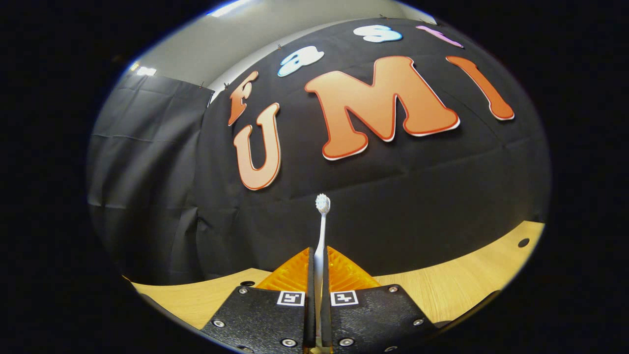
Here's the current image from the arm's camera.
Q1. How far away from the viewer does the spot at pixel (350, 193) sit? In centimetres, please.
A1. Its depth is about 36.6 centimetres.

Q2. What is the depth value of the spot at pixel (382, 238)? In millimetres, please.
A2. The camera is 323 millimetres from the spot at pixel (382, 238).

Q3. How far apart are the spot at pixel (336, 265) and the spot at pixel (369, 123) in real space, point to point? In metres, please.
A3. I'd say 0.342 metres.

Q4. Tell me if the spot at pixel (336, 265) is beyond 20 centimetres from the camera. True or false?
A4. false

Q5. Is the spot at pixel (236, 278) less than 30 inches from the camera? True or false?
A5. true

